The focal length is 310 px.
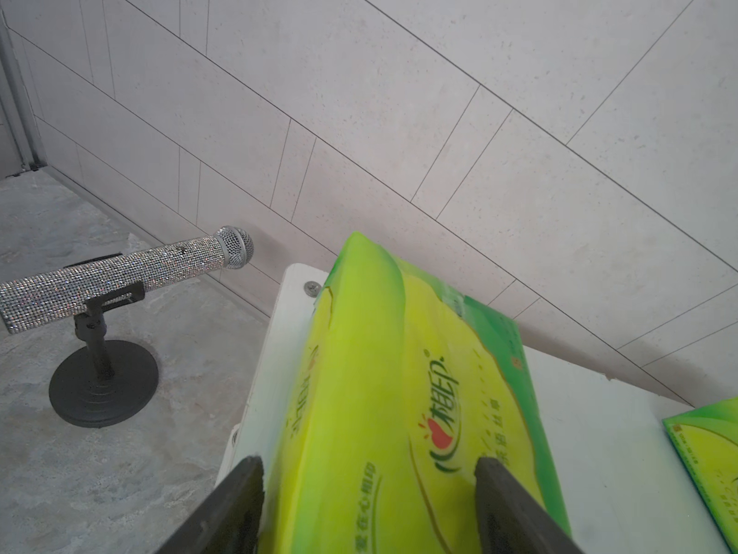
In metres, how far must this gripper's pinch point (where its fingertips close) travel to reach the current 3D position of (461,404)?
0.038

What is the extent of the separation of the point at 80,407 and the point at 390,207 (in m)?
0.454

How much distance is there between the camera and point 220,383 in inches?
18.86

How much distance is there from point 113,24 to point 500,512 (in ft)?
1.994

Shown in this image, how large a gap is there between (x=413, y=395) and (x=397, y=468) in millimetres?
23

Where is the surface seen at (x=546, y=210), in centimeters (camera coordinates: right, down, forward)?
(18.9, -6.4, 33.5)

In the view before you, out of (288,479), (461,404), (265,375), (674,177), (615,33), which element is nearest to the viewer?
(288,479)

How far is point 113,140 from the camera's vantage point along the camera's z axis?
0.522 meters

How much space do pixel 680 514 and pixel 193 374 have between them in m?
0.559

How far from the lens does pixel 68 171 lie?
0.614 meters

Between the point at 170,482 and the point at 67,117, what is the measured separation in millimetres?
577

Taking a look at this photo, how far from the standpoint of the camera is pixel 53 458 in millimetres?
351

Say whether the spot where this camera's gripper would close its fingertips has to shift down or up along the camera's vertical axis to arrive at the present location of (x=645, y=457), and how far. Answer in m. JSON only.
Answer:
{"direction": "down", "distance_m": 0.079}

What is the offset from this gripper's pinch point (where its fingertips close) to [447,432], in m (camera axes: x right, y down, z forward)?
(0.025, -0.009, 0.005)

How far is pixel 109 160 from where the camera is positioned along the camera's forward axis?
1.816ft

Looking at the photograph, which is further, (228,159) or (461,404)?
(228,159)

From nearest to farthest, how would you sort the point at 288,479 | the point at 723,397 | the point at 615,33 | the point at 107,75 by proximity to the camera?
the point at 288,479, the point at 615,33, the point at 723,397, the point at 107,75

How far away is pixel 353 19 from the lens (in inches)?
12.26

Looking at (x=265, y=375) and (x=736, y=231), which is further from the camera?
(x=736, y=231)

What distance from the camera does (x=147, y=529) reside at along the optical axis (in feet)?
1.128

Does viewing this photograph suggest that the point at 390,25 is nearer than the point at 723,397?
Yes

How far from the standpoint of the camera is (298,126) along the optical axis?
1.279 ft

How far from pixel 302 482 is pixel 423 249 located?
14.34 inches

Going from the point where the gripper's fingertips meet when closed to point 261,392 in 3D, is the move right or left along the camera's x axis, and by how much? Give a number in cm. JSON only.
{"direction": "left", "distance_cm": 5.1}

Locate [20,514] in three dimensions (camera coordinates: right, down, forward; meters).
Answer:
(-0.371, 0.235, 0.314)

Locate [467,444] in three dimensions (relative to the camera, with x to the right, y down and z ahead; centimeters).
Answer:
(3.2, 5.1, 9.8)

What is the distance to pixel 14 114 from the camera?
547 mm
